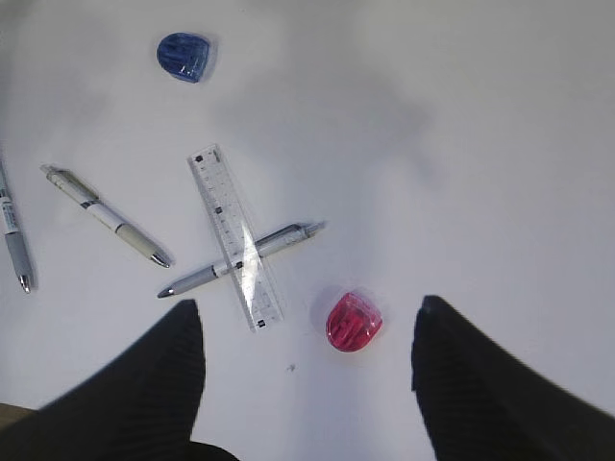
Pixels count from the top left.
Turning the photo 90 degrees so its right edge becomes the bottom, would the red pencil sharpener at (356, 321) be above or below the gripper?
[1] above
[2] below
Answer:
2
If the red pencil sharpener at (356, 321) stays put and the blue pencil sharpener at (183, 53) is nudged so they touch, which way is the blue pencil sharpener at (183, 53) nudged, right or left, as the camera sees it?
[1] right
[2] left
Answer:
1
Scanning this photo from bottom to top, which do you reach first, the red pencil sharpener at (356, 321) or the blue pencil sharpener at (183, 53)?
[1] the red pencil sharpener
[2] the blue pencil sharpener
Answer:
1
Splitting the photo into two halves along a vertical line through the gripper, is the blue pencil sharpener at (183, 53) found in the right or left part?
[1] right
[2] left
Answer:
2
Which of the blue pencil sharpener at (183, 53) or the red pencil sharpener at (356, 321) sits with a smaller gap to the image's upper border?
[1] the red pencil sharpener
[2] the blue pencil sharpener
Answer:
2
